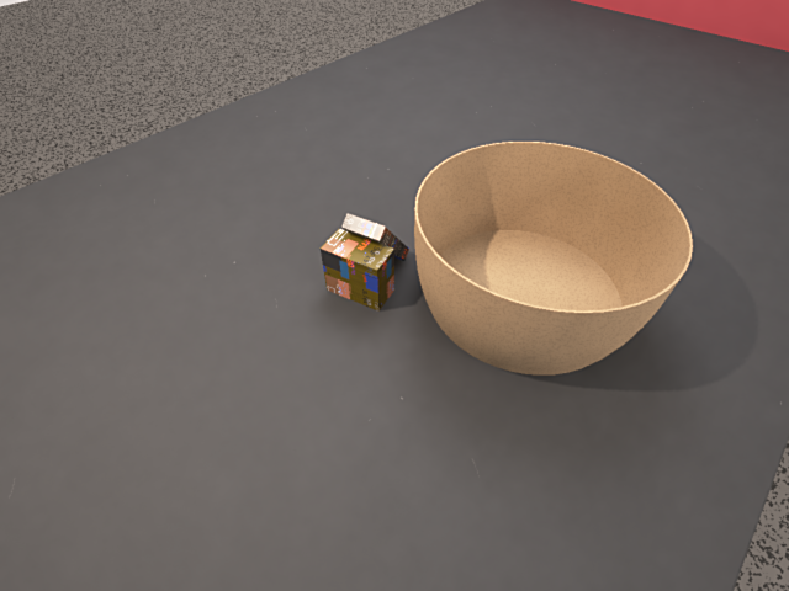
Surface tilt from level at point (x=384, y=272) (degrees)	89
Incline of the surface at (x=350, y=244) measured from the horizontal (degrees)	0
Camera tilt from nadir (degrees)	42
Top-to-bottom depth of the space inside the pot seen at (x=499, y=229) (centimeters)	11.6
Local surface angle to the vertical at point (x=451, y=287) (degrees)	1
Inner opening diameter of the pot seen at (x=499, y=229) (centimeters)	25.1
